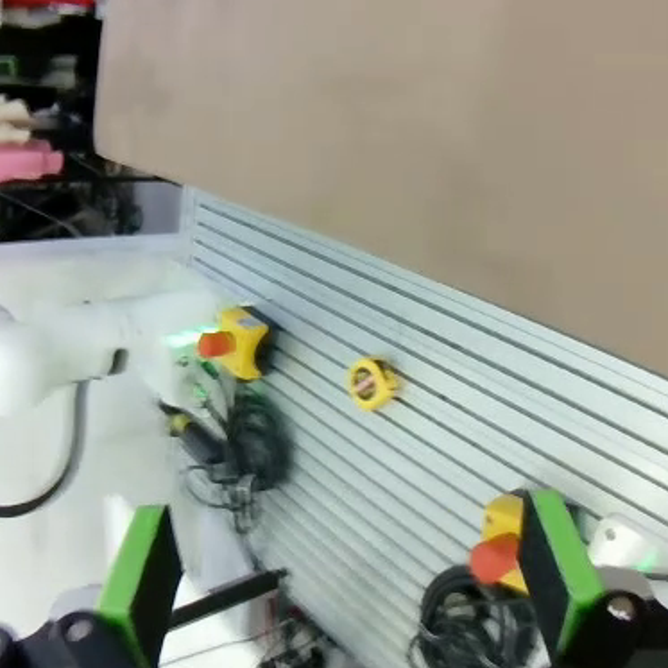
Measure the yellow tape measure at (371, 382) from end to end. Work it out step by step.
True size: about 5.6 cm
Edges: (358, 362), (384, 401)
Size in pixels = sqrt((384 - 358)^2 + (401 - 362)^2) = 47 px
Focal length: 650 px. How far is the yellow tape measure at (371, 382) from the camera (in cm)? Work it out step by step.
Depth = focal length * true size / size in pixels = 650 * 5.6 / 47 = 77.4 cm
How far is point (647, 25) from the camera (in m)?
0.338
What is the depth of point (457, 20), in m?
0.446
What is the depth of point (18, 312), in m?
1.866
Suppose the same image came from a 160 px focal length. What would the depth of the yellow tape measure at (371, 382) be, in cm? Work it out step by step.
Depth = focal length * true size / size in pixels = 160 * 5.6 / 47 = 19.1 cm
